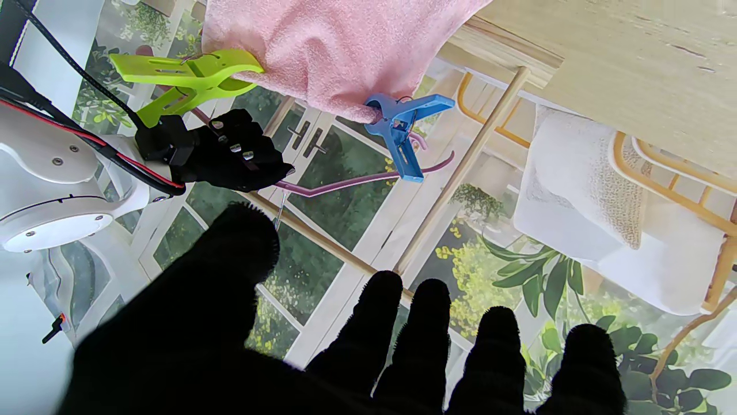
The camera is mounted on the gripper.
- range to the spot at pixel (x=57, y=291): 930 millimeters
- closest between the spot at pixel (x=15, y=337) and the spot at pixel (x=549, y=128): the spot at pixel (x=549, y=128)
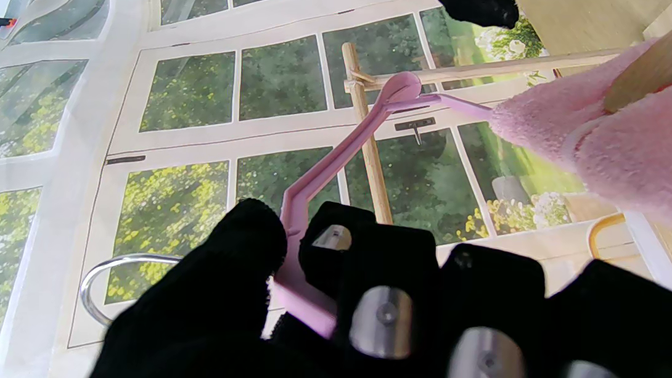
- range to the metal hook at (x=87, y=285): 493 millimeters
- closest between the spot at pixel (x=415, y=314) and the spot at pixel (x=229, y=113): the spot at pixel (x=415, y=314)
